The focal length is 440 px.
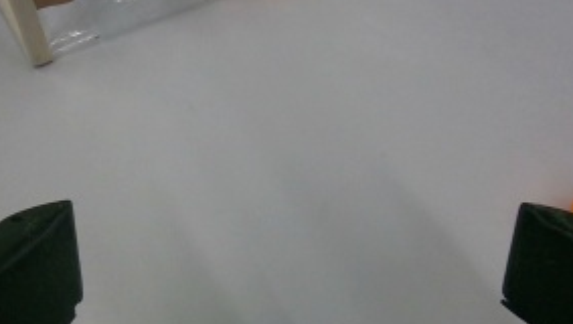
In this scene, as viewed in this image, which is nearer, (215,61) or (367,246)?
(367,246)

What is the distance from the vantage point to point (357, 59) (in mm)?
233

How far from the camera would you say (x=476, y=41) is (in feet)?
0.813

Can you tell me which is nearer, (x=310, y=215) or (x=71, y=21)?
(x=310, y=215)

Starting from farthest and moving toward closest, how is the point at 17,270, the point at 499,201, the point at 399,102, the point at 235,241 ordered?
the point at 399,102 → the point at 499,201 → the point at 235,241 → the point at 17,270

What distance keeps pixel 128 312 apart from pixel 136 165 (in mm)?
64

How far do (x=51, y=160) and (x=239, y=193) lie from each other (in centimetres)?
8.3

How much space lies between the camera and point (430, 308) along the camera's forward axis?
16.3 centimetres

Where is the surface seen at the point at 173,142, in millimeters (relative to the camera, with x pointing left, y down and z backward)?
(51, -8, -194)

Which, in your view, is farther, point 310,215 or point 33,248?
point 310,215

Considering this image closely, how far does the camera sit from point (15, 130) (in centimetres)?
19.0

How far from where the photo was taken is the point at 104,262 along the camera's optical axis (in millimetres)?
161

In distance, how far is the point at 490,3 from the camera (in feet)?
0.876

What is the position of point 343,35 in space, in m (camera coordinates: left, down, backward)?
(-0.030, -0.067, -0.242)

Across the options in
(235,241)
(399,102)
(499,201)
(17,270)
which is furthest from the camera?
(399,102)

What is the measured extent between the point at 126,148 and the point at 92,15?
3.67 inches

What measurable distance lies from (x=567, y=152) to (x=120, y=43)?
222 mm

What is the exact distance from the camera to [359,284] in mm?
166

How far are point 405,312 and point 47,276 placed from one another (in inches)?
5.10

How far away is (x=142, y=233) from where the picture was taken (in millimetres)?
169

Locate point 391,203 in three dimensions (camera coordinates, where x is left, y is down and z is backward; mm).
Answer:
(-44, 18, -187)

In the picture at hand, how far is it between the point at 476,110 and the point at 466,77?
2.1 centimetres

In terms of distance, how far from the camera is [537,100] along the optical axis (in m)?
0.227
